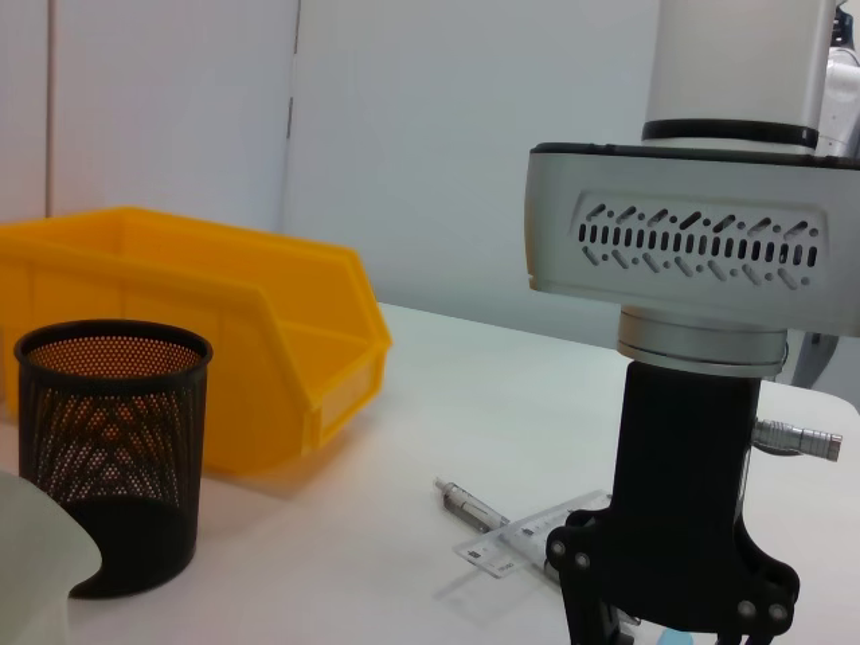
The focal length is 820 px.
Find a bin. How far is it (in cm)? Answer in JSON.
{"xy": [202, 350], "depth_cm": 39.1}
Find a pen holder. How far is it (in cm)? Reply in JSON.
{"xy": [116, 450], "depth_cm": 34.7}
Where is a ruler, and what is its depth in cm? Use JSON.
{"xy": [531, 536], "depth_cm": 43.8}
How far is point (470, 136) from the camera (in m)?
0.884
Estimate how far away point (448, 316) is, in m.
0.944
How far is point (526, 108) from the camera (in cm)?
86.4
